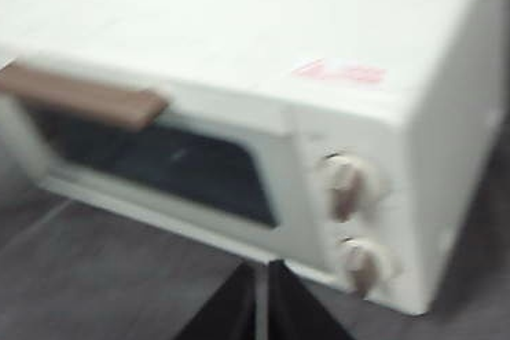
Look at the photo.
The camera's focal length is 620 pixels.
With respect to the gripper tips, the lateral displacement of the handle at column 127, row 108 is 77 mm to the left.
Moving straight along its axis, the tool tip reaches the level of the handle at column 127, row 108 after 240 mm.
